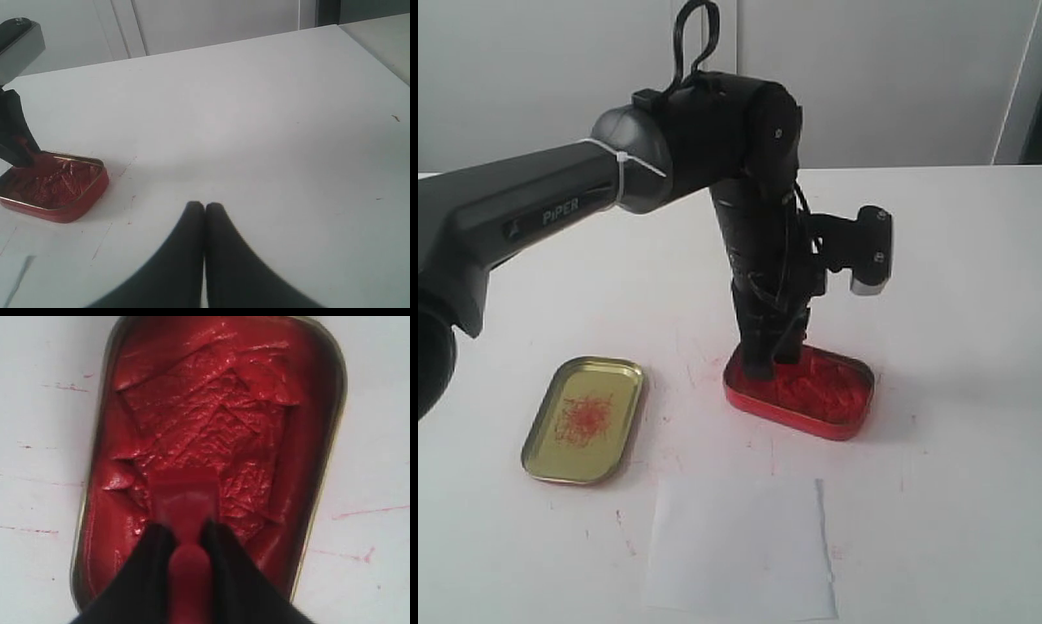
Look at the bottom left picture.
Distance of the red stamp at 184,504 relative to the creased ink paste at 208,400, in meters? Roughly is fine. Close to 0.06 m.
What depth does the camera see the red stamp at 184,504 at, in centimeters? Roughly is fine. It's about 12 cm away.
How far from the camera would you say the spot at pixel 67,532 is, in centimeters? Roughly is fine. It's roughly 19 cm from the lens.
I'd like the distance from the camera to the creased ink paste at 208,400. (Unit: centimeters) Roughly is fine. The creased ink paste at 208,400 sits about 16 cm away.
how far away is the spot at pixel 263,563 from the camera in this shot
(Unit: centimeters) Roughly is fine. It's about 17 cm away.
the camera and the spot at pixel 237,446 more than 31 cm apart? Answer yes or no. No
